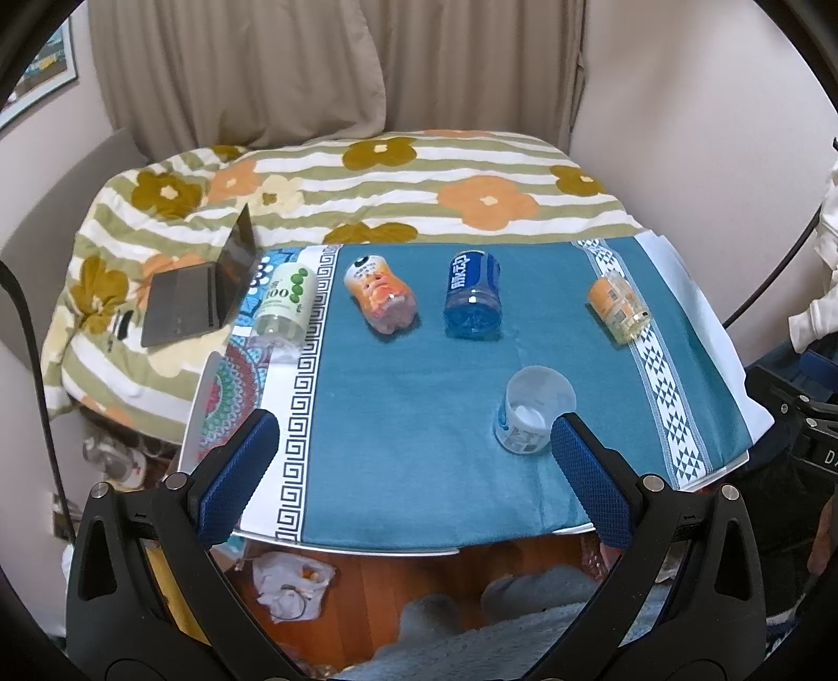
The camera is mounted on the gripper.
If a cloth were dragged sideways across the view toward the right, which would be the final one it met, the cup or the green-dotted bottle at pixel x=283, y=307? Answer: the cup
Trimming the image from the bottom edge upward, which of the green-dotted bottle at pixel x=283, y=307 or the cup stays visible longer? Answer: the green-dotted bottle
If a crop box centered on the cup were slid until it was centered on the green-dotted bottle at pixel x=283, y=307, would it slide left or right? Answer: left
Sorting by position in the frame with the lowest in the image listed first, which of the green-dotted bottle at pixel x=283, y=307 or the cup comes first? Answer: the cup
